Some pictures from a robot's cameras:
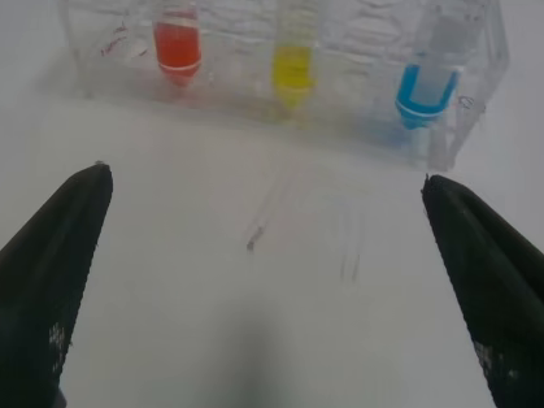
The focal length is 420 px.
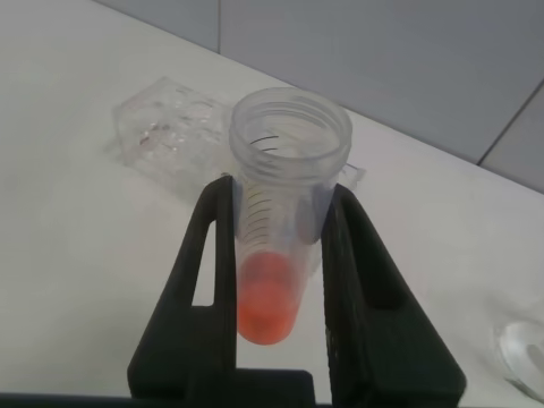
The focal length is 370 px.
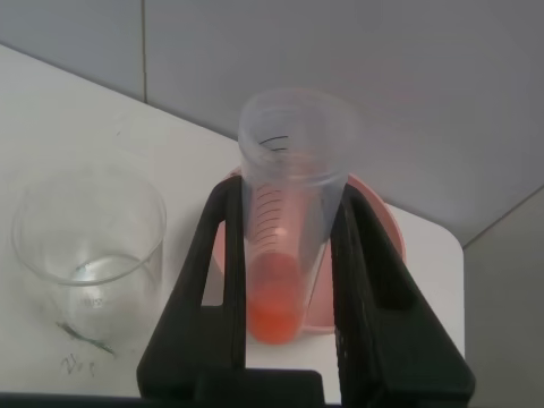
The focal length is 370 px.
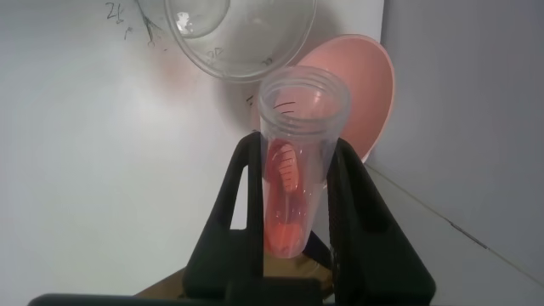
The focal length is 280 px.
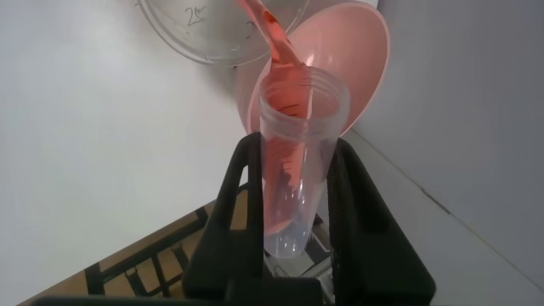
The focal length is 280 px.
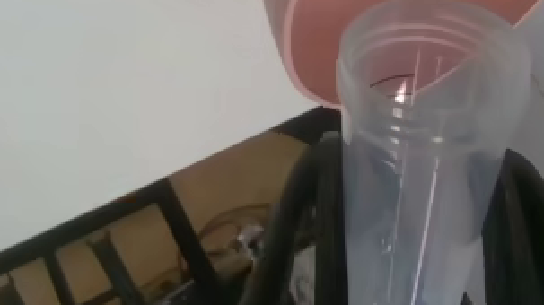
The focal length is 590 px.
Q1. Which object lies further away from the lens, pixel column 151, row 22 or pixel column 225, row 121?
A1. pixel column 225, row 121

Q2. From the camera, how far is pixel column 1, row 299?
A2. ~85.9 centimetres

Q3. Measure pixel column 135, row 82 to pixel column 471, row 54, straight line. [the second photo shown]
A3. ~42.1 centimetres

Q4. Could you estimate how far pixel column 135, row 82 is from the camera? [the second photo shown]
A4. ~51.7 centimetres

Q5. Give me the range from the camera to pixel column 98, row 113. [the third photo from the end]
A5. ~21.4 centimetres

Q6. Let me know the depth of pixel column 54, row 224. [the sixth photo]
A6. ~37.4 centimetres

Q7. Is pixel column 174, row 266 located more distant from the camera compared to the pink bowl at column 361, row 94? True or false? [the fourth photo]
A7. true

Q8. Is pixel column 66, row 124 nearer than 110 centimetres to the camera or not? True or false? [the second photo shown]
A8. true

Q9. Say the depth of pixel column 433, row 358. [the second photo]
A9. ~7.0 centimetres

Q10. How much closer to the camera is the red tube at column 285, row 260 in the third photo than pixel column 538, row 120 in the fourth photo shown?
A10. 10.8 centimetres

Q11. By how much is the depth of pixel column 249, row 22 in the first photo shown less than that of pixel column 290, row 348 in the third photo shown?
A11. 5.2 centimetres

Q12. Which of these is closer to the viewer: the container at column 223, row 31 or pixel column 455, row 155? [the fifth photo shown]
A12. the container at column 223, row 31

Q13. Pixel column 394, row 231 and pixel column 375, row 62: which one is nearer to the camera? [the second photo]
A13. pixel column 394, row 231

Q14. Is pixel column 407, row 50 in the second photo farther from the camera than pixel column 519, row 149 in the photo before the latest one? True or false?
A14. true

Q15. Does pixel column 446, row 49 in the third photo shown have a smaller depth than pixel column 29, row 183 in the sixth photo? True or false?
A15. true

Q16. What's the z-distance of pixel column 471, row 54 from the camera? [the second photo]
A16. ~39.9 centimetres

